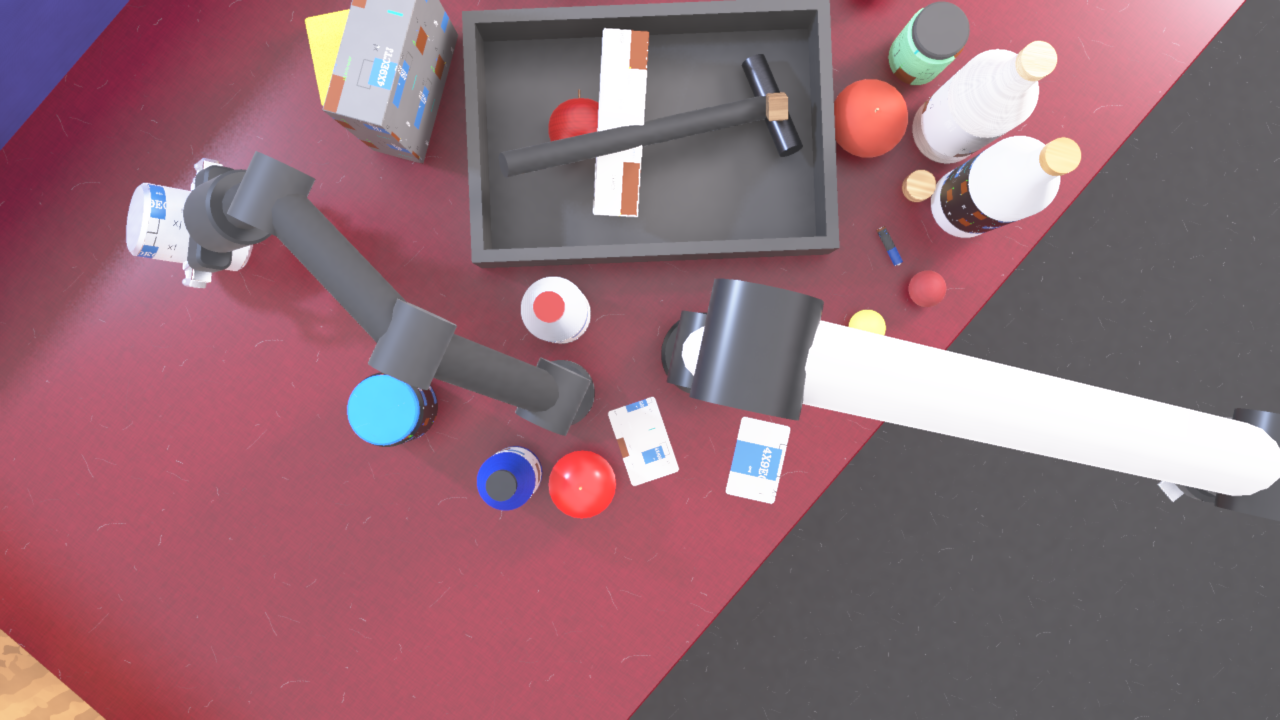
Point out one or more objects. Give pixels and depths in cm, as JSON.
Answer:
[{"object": "block", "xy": [777, 106], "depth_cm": 124.0}, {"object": "ball", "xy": [927, 288], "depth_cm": 126.4}]

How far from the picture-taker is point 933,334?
1304 millimetres

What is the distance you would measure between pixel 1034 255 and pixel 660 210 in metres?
0.965

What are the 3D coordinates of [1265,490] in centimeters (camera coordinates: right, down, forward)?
(43.9, 9.2, 83.5)

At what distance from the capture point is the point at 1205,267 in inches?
79.40

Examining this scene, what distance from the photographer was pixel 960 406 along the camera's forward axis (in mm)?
745

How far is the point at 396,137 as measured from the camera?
3.799ft

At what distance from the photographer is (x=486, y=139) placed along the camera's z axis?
1290 millimetres

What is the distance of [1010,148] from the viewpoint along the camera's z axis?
1.093 m

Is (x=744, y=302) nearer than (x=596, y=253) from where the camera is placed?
Yes

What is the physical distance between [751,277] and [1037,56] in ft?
1.325

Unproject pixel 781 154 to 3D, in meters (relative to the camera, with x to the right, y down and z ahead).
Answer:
(0.151, -0.219, 1.268)

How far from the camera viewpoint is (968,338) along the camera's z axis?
2.017 meters

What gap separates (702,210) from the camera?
4.267 ft

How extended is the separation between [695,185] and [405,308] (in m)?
0.439

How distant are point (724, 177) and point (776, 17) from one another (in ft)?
0.577

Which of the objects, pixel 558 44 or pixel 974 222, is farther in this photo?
pixel 558 44

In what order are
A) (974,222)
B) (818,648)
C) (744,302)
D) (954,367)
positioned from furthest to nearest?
(818,648) > (974,222) > (954,367) > (744,302)
